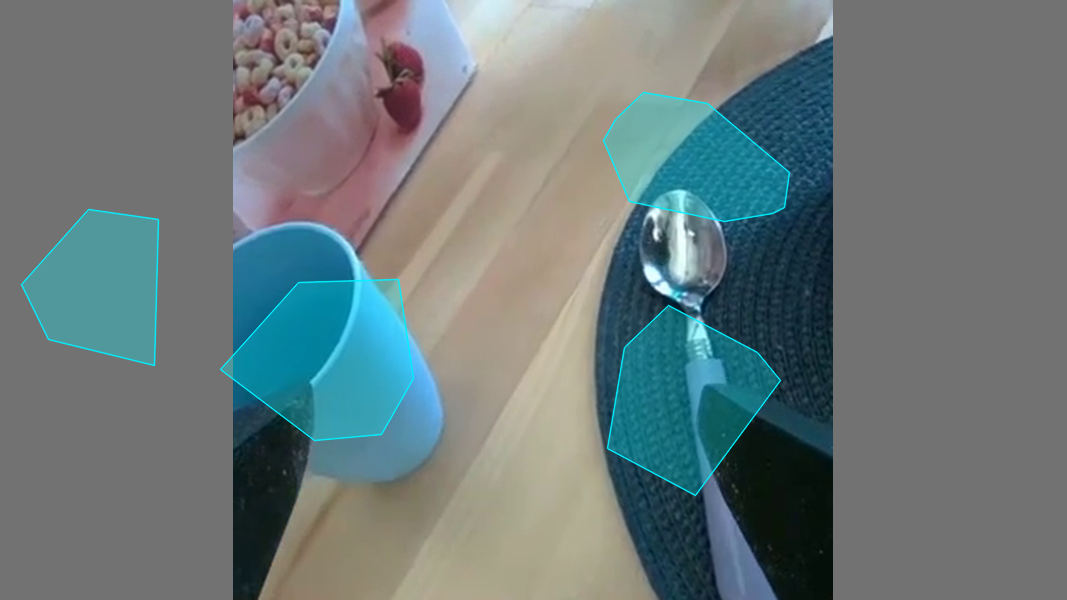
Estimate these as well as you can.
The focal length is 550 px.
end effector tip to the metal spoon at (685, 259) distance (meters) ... 0.15
